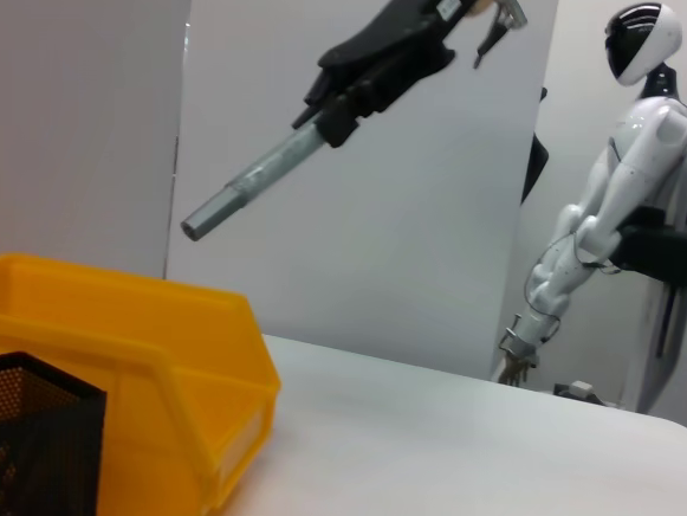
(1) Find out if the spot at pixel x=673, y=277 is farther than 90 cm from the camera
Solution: yes
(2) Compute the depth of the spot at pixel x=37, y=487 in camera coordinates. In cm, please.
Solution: approximately 31.3 cm
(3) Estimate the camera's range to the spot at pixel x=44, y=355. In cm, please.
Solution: approximately 39.0 cm
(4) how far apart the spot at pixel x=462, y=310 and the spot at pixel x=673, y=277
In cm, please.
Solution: approximately 134.1 cm
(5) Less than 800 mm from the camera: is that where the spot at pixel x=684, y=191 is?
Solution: no
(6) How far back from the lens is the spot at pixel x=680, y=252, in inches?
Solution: approximately 76.1 in
